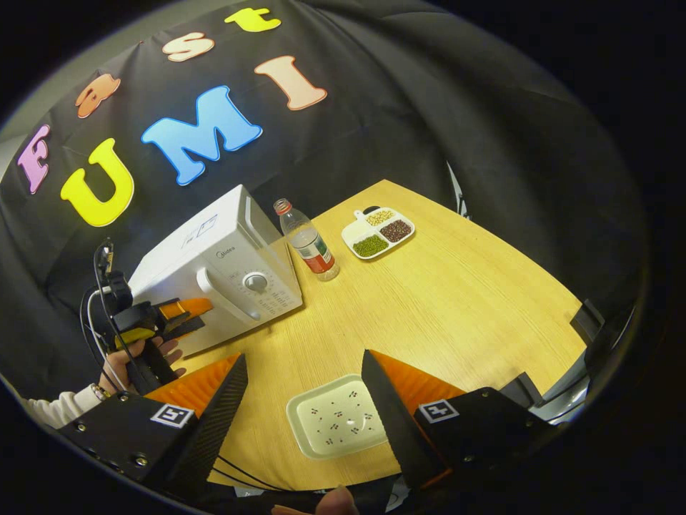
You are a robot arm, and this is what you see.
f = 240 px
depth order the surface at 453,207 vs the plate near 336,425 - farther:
surface at 453,207
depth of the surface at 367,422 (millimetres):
246
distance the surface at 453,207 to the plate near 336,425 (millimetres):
972
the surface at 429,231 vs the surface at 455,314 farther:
surface at 429,231
